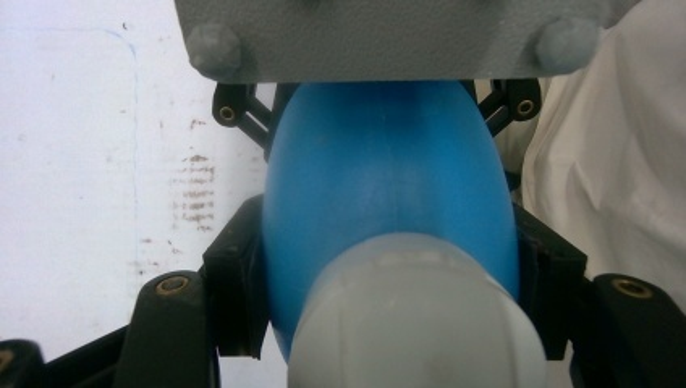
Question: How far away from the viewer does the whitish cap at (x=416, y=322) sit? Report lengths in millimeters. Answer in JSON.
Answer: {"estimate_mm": 53}

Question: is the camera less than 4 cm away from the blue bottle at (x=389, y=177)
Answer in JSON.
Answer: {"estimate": false}

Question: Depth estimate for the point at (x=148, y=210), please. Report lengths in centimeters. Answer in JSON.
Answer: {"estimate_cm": 34.4}

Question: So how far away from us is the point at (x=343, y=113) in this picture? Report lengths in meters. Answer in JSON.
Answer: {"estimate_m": 0.077}

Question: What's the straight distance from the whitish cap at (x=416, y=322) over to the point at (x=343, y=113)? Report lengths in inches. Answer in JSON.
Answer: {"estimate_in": 1.8}

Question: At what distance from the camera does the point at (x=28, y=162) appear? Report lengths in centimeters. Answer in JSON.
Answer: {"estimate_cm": 34.9}

